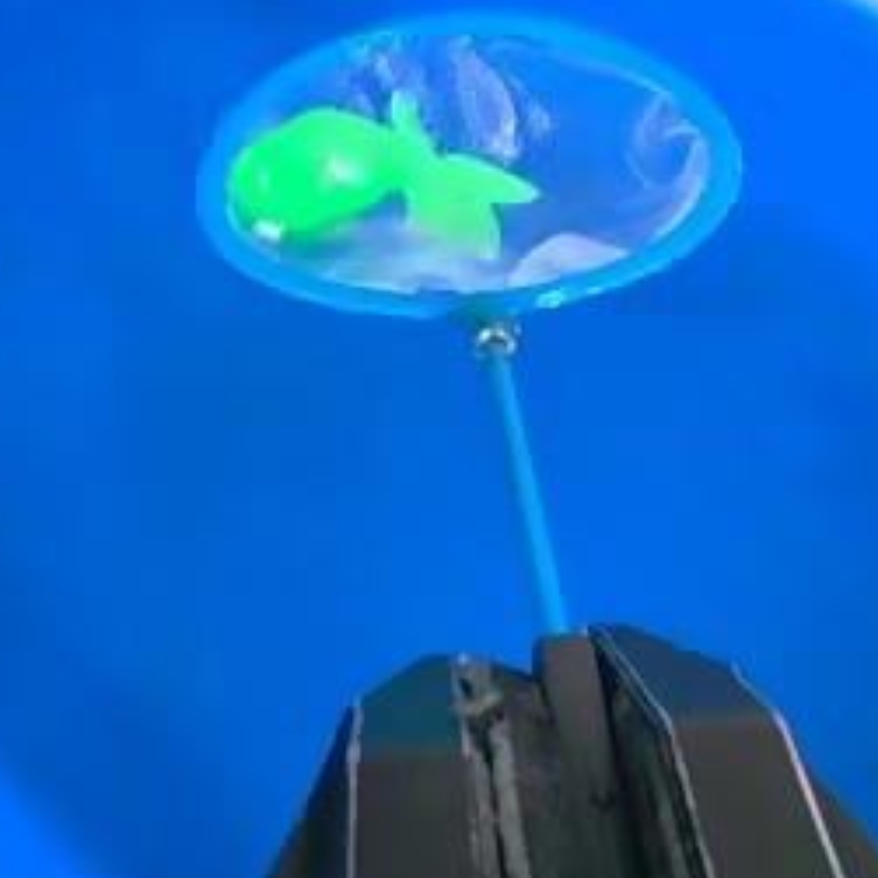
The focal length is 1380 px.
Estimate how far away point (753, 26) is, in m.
0.244
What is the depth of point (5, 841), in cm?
15.2
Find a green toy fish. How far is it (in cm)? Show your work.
Location: (327, 166)
Edge pixels: (237, 163), (530, 182)
Apparent span = sqrt((530 - 237)**2 + (182 - 163)**2) = 294 px
Real span ~ 4.6 cm
Distance = focal length * real span / apparent span = 1380 * 4.6 / 294 = 21.6 cm
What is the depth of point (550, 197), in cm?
21.2
